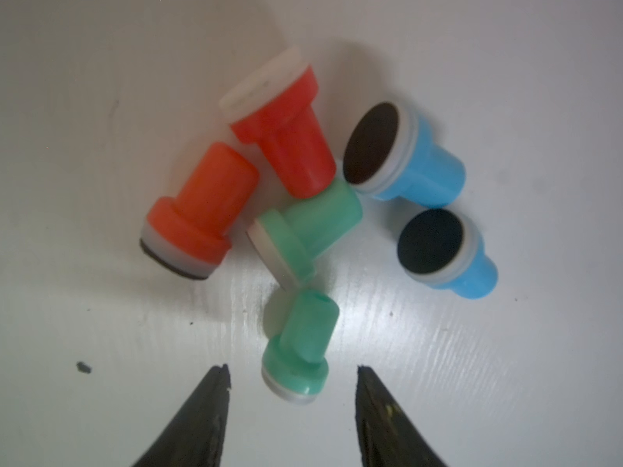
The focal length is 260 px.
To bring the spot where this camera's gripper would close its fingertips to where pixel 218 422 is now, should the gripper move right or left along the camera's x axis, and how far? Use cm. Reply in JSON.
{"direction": "left", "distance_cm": 2.3}

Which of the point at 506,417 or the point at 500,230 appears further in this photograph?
the point at 506,417

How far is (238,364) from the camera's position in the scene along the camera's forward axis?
11.8 cm

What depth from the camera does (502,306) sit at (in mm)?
129

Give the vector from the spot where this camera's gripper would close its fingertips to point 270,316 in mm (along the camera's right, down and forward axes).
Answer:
(-11, -16, 17)

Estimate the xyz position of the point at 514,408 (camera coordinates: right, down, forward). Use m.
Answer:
(0.115, 0.093, 0.158)

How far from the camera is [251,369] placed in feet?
0.395

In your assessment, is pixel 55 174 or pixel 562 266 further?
pixel 562 266

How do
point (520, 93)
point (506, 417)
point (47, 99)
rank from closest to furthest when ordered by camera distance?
point (47, 99), point (520, 93), point (506, 417)

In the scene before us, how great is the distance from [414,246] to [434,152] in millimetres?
33

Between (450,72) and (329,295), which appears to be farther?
(329,295)

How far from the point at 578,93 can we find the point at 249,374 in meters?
0.166

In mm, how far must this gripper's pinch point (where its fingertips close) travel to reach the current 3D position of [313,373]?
9

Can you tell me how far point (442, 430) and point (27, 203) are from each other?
21.9cm

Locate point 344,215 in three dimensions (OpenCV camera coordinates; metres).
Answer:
(0.010, -0.005, 0.082)

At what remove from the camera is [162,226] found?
0.228 ft

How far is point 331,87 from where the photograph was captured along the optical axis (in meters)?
0.085

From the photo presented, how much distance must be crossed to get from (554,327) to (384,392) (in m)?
0.113

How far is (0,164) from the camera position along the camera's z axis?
76 mm

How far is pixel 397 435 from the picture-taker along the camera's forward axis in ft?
0.216

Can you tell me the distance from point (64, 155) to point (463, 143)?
0.137m

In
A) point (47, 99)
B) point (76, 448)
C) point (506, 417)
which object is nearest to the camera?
point (47, 99)

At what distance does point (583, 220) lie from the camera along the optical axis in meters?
0.119

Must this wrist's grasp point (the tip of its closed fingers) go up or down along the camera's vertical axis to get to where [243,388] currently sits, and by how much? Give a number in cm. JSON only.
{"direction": "down", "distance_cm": 2.0}

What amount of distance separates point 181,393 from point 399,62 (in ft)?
0.508

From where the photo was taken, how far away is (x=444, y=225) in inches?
3.58

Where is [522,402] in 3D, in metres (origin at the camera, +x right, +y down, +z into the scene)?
(0.118, 0.089, 0.156)
